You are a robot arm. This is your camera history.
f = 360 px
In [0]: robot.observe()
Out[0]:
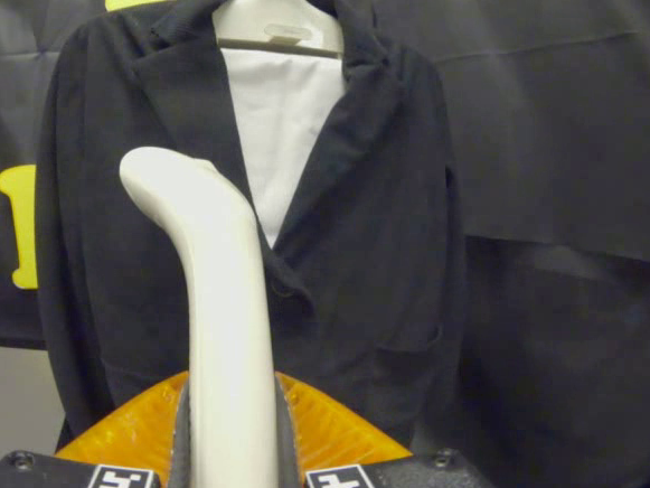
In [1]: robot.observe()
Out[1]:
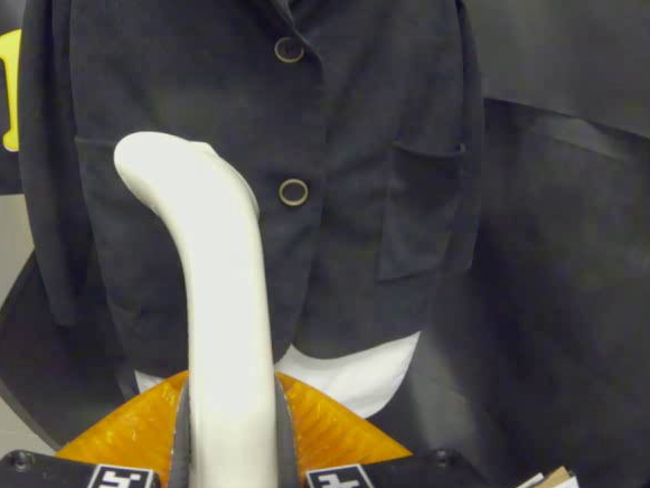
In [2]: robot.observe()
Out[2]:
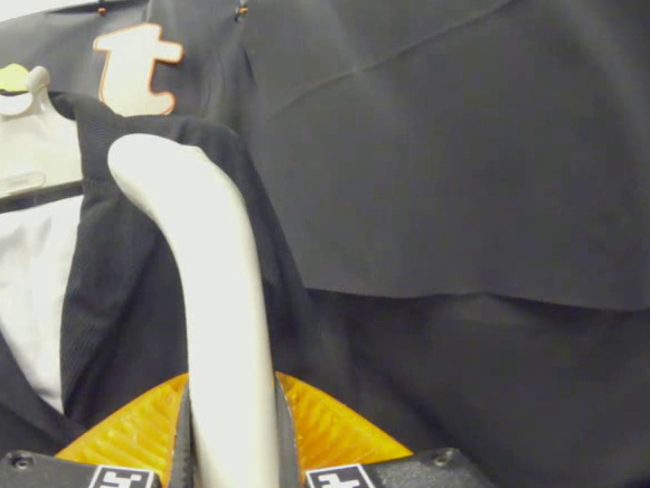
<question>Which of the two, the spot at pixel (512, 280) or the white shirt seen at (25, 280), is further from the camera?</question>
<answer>The spot at pixel (512, 280).</answer>
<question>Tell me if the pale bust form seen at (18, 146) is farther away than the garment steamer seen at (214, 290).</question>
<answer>Yes.</answer>
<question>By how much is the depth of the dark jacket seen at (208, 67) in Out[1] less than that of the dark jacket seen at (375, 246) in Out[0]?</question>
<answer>4.3 inches.</answer>
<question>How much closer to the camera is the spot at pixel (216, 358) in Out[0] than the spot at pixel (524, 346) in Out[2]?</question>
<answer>10.7 inches.</answer>
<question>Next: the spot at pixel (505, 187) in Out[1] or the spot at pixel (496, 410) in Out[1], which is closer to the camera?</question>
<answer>The spot at pixel (505, 187) in Out[1].</answer>
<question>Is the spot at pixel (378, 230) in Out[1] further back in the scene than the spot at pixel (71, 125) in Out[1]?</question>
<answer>Yes.</answer>
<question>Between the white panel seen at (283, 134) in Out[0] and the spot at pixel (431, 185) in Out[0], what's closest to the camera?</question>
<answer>The white panel seen at (283, 134) in Out[0].</answer>
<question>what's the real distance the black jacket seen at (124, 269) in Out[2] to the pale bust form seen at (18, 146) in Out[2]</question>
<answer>Approx. 6.1 inches.</answer>
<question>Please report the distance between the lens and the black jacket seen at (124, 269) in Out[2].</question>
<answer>Approx. 8.3 inches.</answer>
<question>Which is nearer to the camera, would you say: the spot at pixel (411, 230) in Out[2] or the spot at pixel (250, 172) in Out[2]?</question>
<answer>The spot at pixel (250, 172) in Out[2].</answer>
